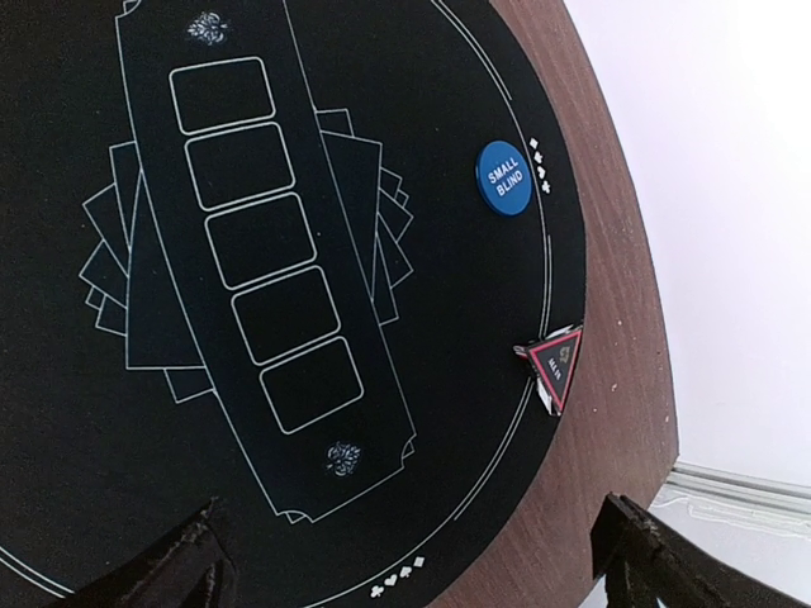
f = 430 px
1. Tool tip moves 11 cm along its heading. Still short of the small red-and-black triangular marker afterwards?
yes
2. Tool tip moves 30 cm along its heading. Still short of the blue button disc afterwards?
no
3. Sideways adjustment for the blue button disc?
5.5 cm to the right
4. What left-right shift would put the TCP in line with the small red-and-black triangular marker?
9.3 cm to the right
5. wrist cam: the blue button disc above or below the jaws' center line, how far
5.8 cm up
